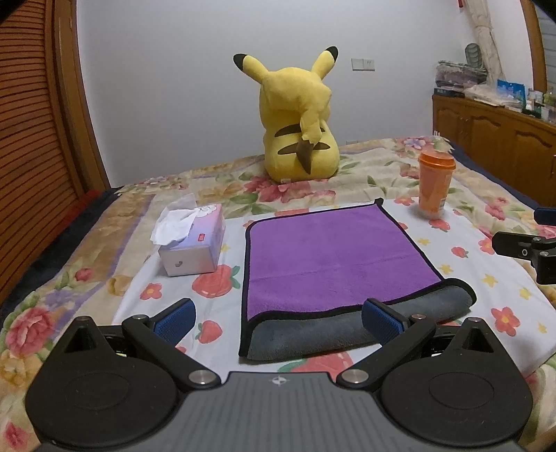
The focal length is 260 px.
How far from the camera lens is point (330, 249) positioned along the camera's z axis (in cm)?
42.8

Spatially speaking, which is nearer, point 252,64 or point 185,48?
point 252,64

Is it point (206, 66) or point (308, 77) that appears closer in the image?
point (308, 77)

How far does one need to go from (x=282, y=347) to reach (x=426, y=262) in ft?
0.871

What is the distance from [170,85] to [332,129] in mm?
1148

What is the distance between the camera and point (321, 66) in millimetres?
710

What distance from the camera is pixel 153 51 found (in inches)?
47.31

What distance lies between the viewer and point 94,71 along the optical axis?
3.814 ft

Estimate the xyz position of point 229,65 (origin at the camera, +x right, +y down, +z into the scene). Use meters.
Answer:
(-0.327, -1.110, 1.350)

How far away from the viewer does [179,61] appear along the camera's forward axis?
128.0 cm

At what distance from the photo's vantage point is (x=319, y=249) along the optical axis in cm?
43.4

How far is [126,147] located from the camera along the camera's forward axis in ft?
5.034

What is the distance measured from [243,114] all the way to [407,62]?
4.164 ft

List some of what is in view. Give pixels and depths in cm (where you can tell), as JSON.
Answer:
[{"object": "purple towel", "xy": [333, 257], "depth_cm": 41.0}, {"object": "wooden cabinet", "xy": [497, 139]}, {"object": "yellow plush toy", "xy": [299, 128], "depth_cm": 69.2}, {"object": "floral bed sheet", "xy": [486, 278], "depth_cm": 31.3}, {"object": "tissue box", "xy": [193, 243], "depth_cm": 39.3}, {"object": "orange lidded cup", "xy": [435, 184], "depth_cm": 43.8}]

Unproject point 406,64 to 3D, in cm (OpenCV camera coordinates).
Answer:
(91.3, -127.6, 139.3)

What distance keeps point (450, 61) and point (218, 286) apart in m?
2.058

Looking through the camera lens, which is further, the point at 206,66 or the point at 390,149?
the point at 206,66

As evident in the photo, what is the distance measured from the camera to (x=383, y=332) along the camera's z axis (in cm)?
11.1
